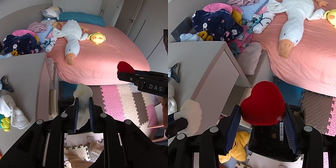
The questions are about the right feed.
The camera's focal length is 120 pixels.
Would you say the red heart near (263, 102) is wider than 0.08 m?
no
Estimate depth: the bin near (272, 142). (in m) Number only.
0.78
